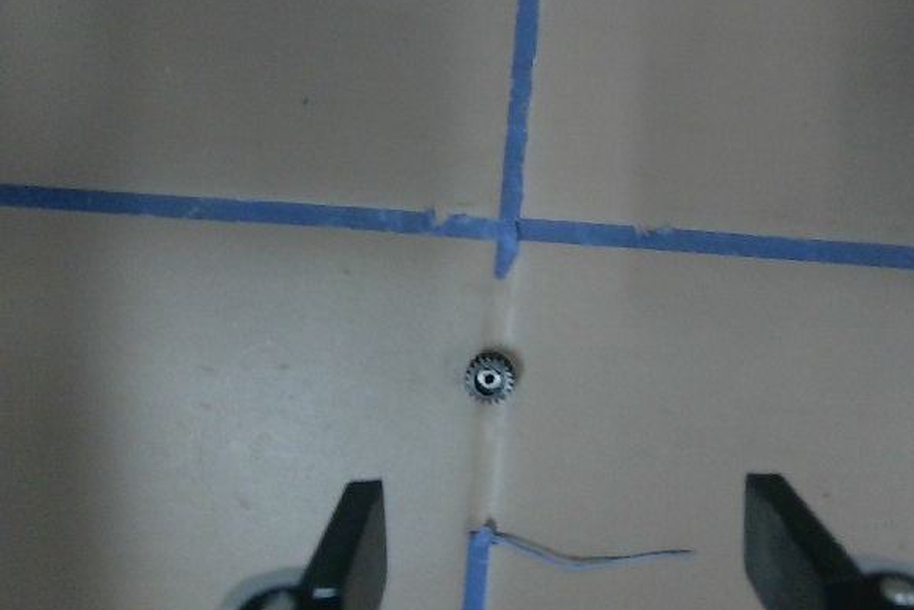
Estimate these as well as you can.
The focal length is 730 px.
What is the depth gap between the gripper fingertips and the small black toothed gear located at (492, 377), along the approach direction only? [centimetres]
16.7 cm
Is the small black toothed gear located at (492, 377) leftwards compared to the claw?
yes
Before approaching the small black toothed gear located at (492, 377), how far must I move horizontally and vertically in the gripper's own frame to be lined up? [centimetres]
left 1.9 cm / down 2.1 cm
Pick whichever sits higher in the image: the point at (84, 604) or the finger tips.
the finger tips
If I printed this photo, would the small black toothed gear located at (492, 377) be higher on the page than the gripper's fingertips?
yes
